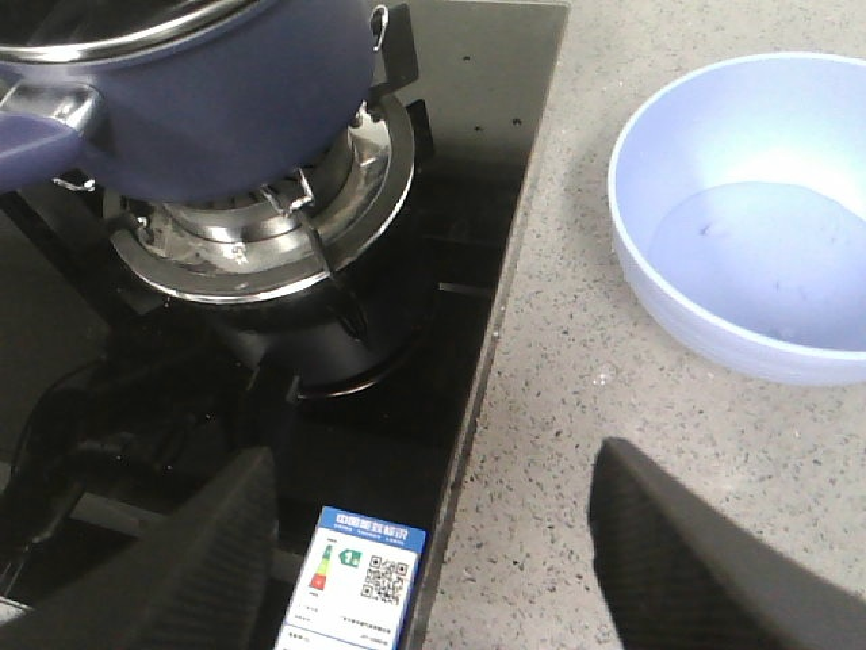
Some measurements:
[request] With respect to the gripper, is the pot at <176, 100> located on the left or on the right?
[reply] That's left.
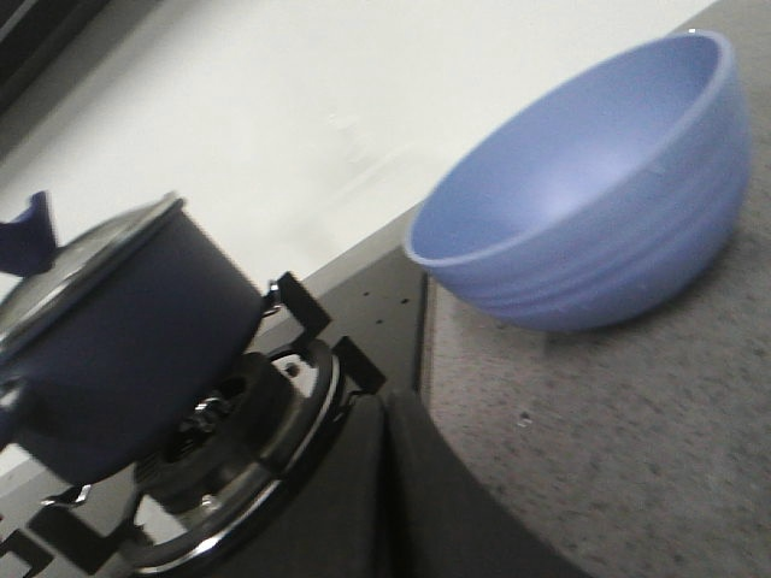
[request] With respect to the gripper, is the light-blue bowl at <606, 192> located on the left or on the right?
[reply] That's right.
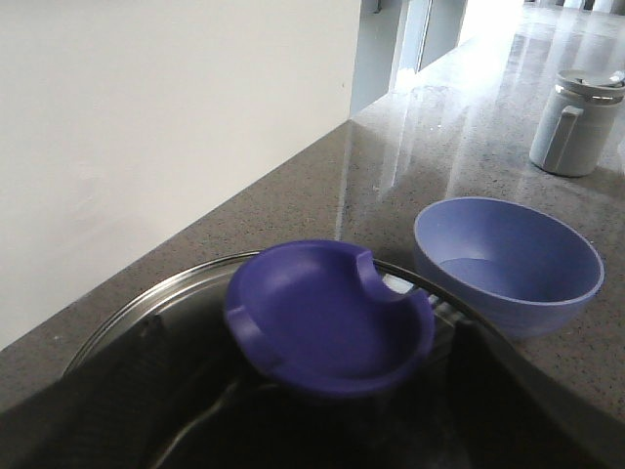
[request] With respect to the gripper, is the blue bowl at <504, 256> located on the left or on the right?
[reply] That's right.
